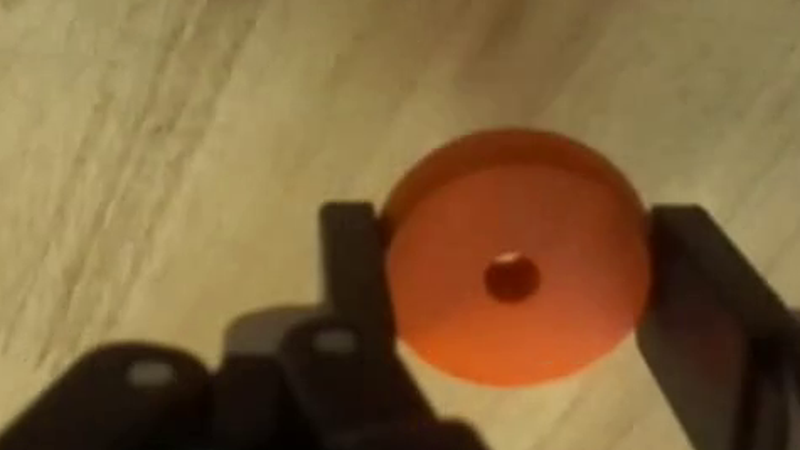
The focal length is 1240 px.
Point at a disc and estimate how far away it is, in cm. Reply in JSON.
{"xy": [514, 332], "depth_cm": 16.4}
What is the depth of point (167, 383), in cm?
11.6
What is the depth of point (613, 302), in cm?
16.3
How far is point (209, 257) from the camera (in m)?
0.217
